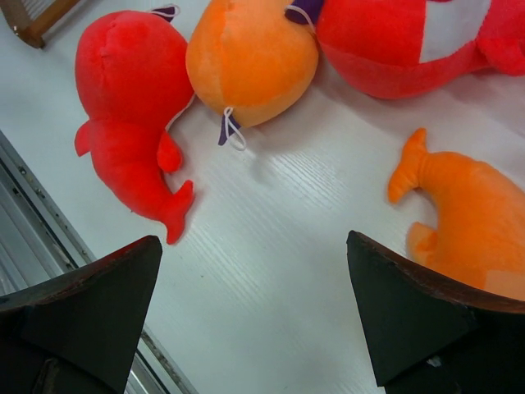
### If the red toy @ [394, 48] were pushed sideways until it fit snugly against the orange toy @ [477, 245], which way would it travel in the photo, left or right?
right

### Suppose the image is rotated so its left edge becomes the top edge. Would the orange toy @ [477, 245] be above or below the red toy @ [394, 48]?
below

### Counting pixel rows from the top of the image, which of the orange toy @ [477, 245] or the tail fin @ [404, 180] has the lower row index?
the tail fin

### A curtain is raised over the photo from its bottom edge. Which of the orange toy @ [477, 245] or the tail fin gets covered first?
the orange toy

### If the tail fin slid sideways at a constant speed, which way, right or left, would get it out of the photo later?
left

